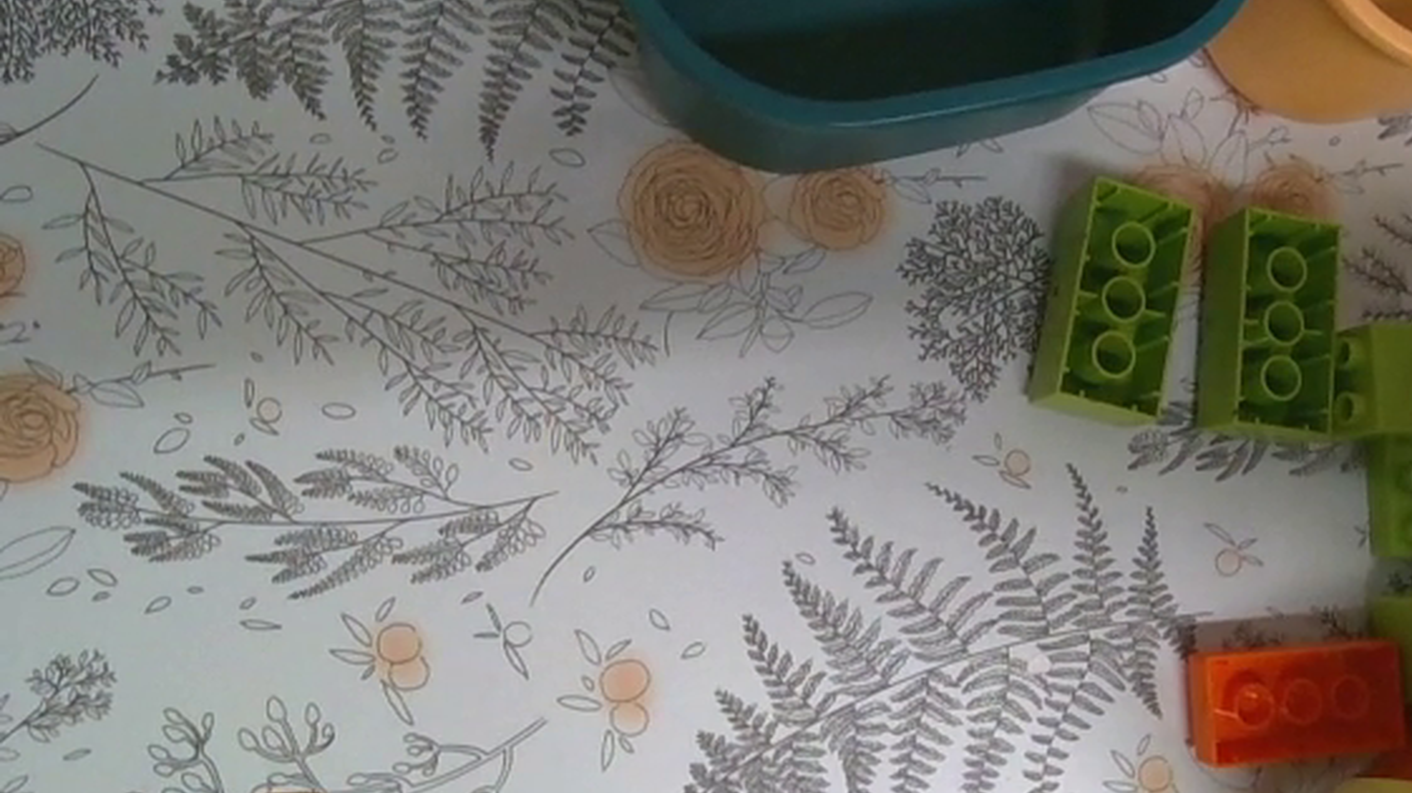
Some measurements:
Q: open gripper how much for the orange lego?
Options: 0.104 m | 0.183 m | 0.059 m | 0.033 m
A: 0.033 m
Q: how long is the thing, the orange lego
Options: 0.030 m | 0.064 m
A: 0.064 m
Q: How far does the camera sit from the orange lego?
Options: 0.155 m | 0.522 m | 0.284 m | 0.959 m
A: 0.284 m
